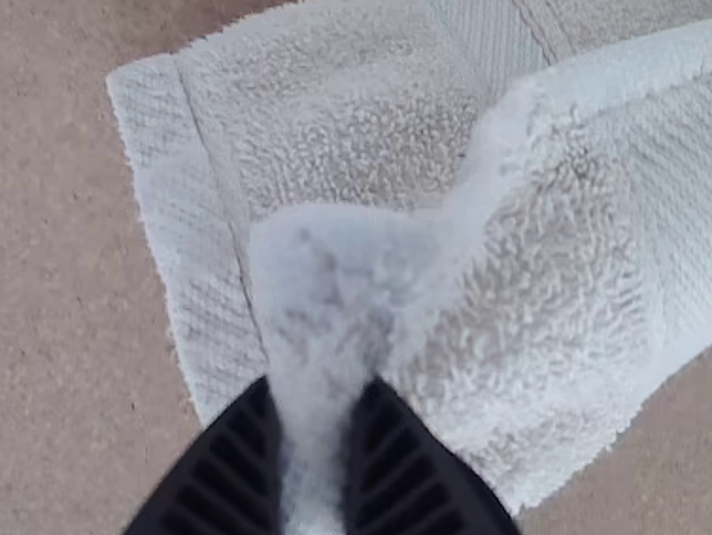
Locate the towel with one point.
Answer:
[573, 222]

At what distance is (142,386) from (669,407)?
0.131m

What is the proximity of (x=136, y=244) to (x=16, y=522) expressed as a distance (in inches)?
2.90

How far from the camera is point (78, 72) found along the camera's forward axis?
0.232 meters

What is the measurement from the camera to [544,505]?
9.88 inches

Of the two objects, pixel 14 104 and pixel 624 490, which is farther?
pixel 624 490

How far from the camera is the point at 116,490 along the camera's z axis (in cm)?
23.7

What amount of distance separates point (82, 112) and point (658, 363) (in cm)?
14.5

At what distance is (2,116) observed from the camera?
0.230 metres

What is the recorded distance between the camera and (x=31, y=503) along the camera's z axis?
0.234 meters

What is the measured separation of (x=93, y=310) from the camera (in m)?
0.234

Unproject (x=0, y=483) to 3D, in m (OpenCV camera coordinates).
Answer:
(-0.085, 0.051, 0.233)

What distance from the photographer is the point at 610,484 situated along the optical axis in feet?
0.831

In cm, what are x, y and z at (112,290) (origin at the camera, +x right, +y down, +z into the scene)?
(-5.6, 0.5, 23.5)

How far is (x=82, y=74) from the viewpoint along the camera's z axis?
232mm

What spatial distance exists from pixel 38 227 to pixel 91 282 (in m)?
0.018
